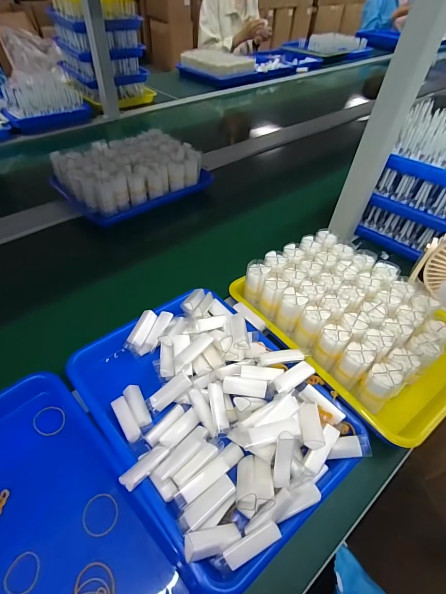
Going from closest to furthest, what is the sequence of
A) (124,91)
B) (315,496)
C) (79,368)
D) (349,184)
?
(315,496) → (79,368) → (349,184) → (124,91)

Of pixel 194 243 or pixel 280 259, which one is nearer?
pixel 280 259

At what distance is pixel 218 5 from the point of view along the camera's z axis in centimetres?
173.8

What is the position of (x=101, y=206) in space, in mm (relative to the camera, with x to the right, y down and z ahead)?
(-262, -187, 685)

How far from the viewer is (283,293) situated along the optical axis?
0.440 m

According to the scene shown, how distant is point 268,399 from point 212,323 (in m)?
0.133

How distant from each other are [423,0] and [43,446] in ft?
2.321

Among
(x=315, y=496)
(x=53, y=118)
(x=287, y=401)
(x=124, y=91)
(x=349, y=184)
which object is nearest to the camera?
(x=315, y=496)

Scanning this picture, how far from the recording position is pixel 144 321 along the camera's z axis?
0.444 meters

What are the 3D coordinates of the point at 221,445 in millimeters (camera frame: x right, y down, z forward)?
(-2, 173, 338)

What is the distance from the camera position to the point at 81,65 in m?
1.124

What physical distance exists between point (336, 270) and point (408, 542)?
53.4 centimetres

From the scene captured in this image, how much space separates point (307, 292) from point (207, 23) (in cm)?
187.6

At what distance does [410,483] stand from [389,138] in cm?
60.3

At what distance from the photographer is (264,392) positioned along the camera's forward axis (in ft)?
1.256

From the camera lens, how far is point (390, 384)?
34.5 cm

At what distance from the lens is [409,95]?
1.592 ft

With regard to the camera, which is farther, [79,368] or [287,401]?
[79,368]

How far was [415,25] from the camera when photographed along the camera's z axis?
44.2 centimetres

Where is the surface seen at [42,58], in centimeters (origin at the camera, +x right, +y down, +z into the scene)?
(-85.1, -110.1, 157.9)

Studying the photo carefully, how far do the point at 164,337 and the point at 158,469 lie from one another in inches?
6.52

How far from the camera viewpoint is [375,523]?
1.944ft

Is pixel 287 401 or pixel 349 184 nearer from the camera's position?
pixel 287 401
